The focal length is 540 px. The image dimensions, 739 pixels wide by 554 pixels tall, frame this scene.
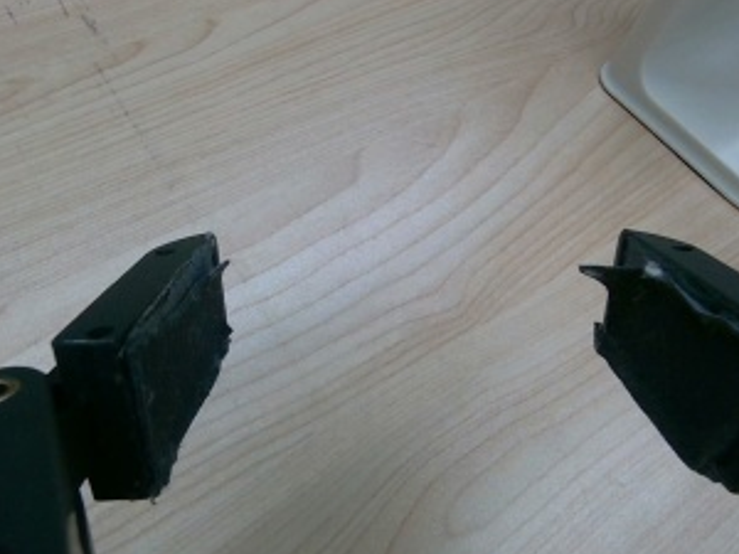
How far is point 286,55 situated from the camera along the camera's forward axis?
0.772ft

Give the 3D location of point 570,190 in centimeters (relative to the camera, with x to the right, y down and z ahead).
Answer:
(8.2, -3.5, 21.6)

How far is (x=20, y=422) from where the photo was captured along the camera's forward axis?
0.209 feet

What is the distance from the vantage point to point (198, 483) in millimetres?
150

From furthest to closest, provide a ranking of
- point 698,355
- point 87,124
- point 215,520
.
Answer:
point 87,124 → point 215,520 → point 698,355

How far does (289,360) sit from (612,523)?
109mm

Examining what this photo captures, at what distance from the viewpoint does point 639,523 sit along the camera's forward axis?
0.513ft

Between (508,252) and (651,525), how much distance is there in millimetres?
99

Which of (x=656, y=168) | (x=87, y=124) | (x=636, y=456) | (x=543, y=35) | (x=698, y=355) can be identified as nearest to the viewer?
(x=698, y=355)

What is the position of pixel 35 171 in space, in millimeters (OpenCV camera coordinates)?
(-120, -38, 194)

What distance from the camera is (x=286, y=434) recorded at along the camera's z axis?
15.9cm

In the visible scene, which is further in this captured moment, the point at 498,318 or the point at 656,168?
the point at 656,168

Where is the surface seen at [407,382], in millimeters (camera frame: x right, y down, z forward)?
(12, 34, 170)

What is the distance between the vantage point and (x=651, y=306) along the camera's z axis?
92mm

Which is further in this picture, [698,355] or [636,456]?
[636,456]

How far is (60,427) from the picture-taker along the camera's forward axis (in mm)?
66

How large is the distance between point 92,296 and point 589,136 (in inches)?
8.11

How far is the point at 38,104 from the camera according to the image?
208mm

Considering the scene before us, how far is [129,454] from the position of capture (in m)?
0.075

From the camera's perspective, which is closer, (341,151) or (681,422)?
(681,422)

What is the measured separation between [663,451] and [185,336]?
154 mm

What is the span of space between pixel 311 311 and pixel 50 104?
134 mm

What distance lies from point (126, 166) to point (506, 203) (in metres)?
0.144
